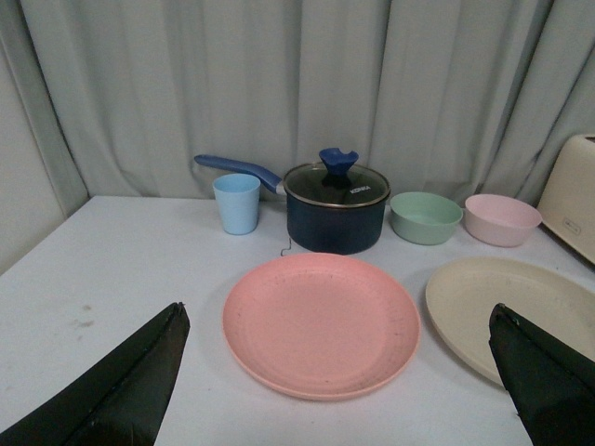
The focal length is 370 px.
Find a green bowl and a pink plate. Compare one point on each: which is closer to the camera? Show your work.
Green bowl: at (432, 227), depth ~ 57.9 cm
Pink plate: at (321, 325), depth ~ 44.5 cm
Compare the depths: 44.5 < 57.9
Closer to the camera: pink plate
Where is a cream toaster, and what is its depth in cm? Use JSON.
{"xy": [567, 203], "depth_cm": 60.0}
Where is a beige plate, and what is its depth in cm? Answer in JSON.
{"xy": [463, 292], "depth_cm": 49.7}
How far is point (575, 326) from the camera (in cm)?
44.6
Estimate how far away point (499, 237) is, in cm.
59.8
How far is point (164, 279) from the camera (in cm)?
52.3
